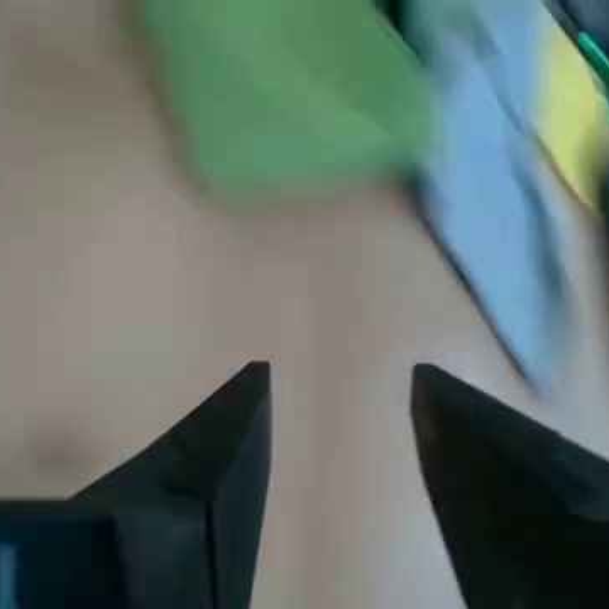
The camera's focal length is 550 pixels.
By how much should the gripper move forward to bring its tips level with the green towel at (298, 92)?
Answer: Approx. 17.2cm.
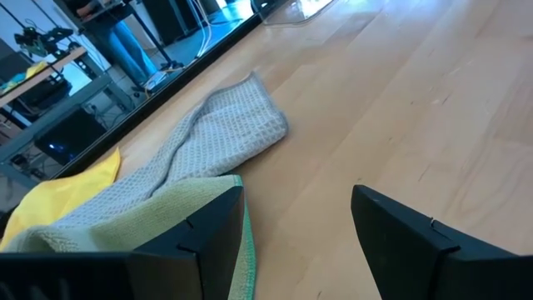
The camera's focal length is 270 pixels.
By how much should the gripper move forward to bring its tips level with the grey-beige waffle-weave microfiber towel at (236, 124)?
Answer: Approx. 23.2cm.
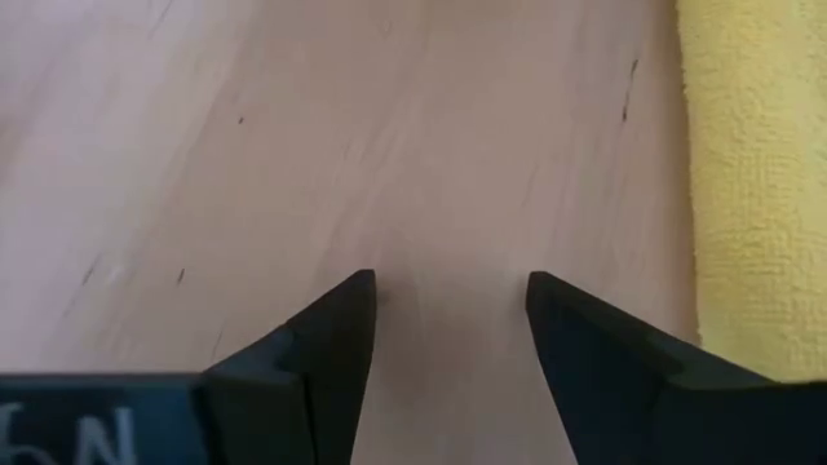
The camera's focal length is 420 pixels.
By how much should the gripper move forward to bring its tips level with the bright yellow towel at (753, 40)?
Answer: Approx. 2.1cm.
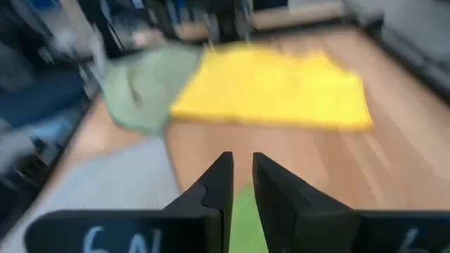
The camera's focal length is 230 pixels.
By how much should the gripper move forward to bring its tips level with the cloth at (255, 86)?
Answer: Approx. 40.9cm.
